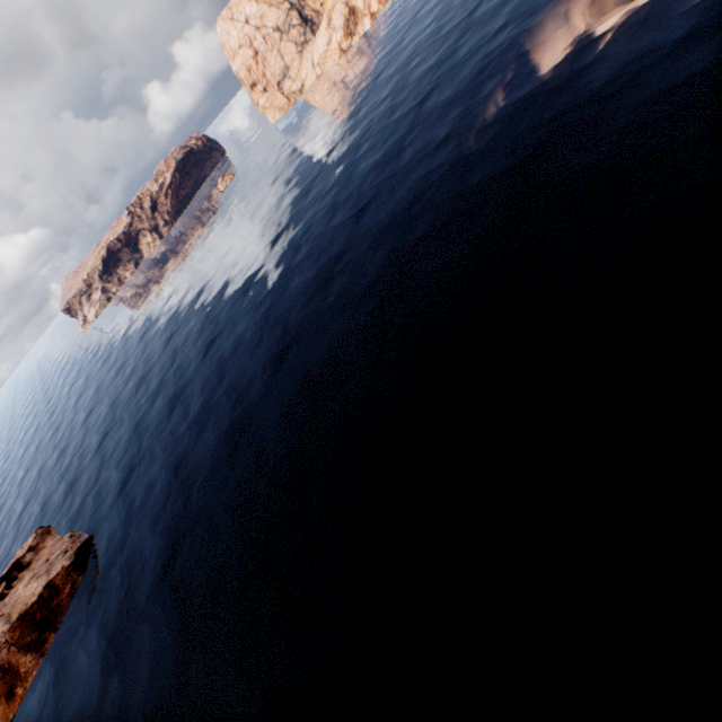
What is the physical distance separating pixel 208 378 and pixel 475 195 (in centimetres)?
3754

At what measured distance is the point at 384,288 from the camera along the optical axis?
107 feet

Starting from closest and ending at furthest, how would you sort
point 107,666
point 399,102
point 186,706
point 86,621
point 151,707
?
point 186,706, point 151,707, point 107,666, point 86,621, point 399,102

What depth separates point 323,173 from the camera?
6028cm

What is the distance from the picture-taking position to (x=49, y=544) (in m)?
51.0

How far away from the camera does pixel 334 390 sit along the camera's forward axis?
97.2ft

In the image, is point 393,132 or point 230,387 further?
point 393,132

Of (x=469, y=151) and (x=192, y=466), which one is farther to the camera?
(x=192, y=466)

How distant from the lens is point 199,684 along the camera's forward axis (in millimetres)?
23219

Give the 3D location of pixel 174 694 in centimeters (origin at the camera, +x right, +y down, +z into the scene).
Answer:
(-1244, 2222, 2406)

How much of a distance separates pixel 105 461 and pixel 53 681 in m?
28.0

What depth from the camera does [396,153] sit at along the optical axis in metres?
45.7

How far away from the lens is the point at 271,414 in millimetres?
33656

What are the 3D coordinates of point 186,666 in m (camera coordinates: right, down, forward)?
(-11.89, 20.82, 24.62)

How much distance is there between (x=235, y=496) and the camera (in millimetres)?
30734

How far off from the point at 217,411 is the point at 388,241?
86.3 ft

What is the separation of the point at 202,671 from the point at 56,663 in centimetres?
2395

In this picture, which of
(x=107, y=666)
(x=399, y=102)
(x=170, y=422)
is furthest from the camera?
(x=399, y=102)

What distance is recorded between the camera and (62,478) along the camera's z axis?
213ft

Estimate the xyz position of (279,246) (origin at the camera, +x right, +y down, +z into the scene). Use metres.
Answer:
(-12.58, -17.61, 55.53)

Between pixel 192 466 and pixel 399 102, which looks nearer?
pixel 192 466

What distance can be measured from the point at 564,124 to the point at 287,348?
31.0 m

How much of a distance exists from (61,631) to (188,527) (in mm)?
20917
